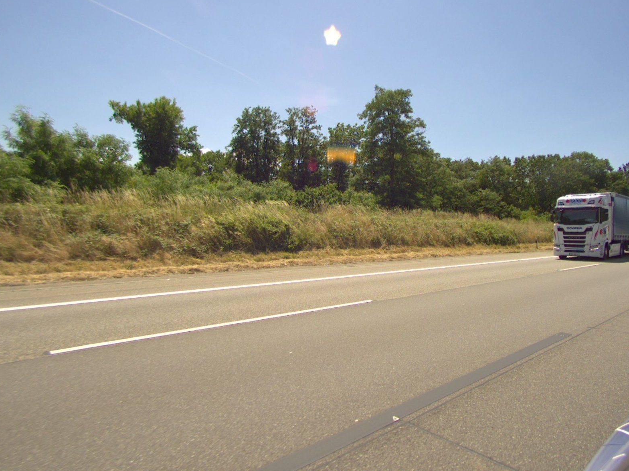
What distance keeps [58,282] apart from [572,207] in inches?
1030

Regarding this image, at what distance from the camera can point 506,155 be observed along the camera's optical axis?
75191 mm

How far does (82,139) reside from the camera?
77.5ft

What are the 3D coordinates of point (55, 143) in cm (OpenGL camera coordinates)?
(-1421, 485, -2162)

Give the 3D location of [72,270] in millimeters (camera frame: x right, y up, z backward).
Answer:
(-7665, -1076, -12514)

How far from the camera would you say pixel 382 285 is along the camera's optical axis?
10.9m

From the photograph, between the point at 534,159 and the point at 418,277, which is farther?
the point at 534,159

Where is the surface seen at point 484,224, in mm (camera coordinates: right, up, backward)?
(14671, 933, -34584)

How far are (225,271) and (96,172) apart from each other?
45.3 ft

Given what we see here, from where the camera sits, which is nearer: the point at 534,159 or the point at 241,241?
the point at 241,241

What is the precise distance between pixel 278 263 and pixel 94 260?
6.82 meters

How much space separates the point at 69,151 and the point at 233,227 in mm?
13407

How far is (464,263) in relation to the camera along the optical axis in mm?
18690

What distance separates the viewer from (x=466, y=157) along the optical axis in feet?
234

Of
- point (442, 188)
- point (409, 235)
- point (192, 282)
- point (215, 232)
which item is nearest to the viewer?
point (192, 282)

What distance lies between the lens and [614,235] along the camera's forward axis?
78.7 feet

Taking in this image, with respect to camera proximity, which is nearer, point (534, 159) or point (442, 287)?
point (442, 287)

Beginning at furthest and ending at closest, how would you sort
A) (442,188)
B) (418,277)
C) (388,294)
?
(442,188), (418,277), (388,294)

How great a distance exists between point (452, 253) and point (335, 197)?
12948 mm

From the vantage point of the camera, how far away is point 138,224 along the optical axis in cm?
1560

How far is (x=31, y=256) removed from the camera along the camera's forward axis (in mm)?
12636

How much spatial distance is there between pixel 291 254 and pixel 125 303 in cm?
1062

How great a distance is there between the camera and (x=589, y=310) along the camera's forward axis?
7.67m
